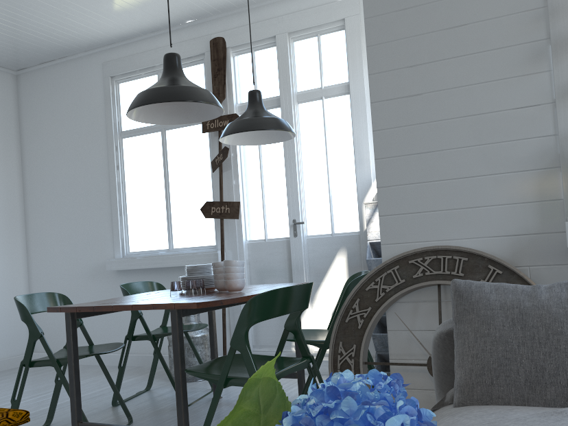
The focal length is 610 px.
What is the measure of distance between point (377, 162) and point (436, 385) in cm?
119

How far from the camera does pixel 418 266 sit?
119 inches

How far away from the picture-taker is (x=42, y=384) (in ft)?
19.7

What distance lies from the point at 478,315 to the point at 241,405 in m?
2.11

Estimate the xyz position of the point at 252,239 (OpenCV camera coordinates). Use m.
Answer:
(-0.33, 0.27, 6.22)

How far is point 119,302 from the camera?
12.3 feet

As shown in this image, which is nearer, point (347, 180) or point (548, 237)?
point (548, 237)

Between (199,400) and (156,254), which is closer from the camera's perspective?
(199,400)

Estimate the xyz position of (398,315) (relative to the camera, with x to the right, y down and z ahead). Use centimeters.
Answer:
(59, 52, 311)

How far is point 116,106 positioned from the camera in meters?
7.01

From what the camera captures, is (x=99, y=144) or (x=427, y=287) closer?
(x=427, y=287)

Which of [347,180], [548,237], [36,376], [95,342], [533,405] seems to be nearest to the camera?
[533,405]

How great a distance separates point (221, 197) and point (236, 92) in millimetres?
1120

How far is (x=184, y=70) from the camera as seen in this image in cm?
664

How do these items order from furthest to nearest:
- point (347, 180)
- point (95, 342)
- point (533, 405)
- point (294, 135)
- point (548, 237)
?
point (95, 342) → point (347, 180) → point (294, 135) → point (548, 237) → point (533, 405)

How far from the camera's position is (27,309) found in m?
4.10

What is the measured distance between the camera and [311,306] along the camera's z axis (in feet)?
19.4

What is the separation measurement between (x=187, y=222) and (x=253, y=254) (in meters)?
0.88

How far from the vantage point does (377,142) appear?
10.5ft

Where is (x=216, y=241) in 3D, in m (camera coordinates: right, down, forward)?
(-0.71, 0.30, 6.36)

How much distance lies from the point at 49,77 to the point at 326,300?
441 centimetres

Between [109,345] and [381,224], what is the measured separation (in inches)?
88.7

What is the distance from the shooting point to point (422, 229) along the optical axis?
10.1 feet
